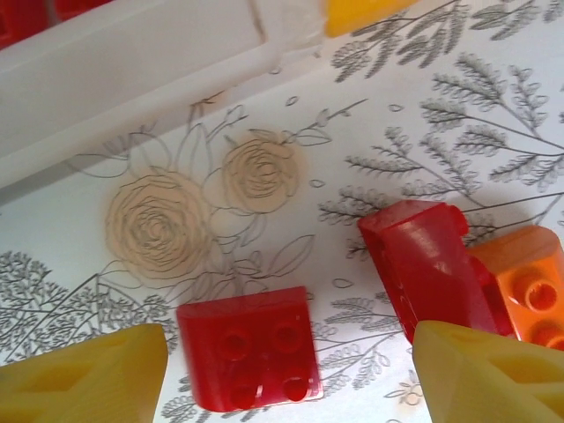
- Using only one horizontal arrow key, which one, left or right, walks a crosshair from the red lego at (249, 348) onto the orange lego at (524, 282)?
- Right
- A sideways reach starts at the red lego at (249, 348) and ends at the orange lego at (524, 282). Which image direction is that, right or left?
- Right
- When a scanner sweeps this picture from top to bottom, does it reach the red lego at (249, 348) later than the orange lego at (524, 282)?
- Yes
